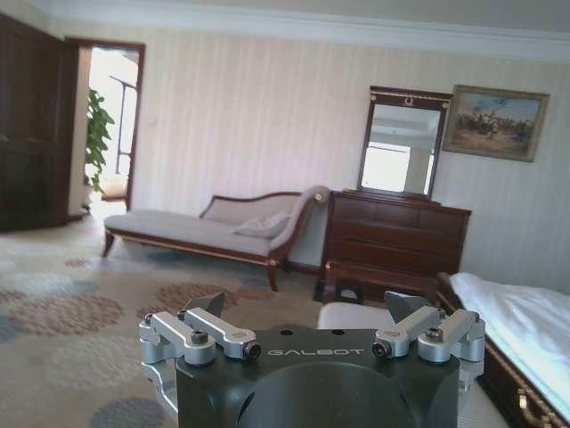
**Is the point at (273, 229) less than 6m out from the lens?
A) No
B) Yes**
B)

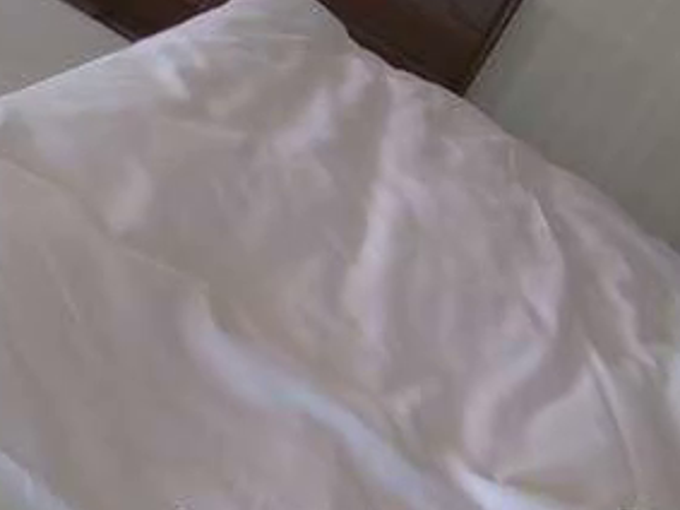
**Is the point at (544, 104) less than 2m out from the lens?
A) Yes
B) No**
B)

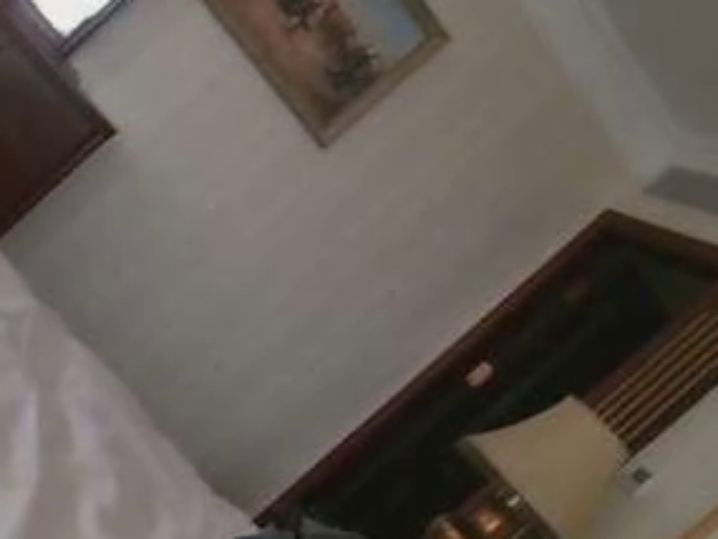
**Is the point at (227, 313) less than 1.8m out from the lens?
A) No
B) Yes**
A)

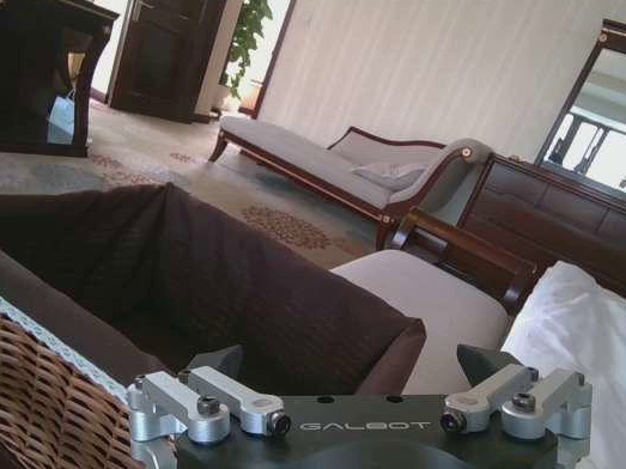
**Is the point at (309, 134) less than 5.5m out from the lens?
A) Yes
B) No**
A)

